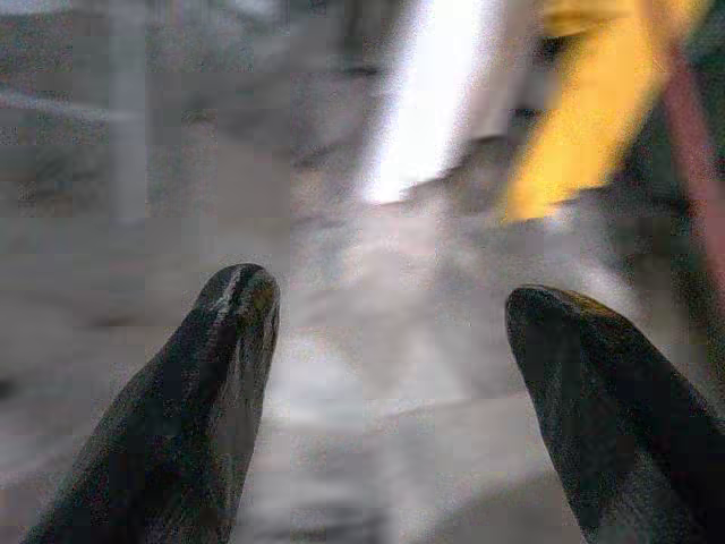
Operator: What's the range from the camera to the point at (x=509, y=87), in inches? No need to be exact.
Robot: 32 inches
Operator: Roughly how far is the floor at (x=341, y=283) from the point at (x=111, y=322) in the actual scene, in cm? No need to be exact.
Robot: 40 centimeters
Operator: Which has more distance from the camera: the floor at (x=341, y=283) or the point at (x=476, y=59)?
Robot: the floor at (x=341, y=283)
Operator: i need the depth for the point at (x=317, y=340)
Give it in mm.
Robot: 797 millimeters
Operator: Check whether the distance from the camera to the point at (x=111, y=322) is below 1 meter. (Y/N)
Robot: Y
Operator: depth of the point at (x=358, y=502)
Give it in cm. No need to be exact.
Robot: 67 centimeters
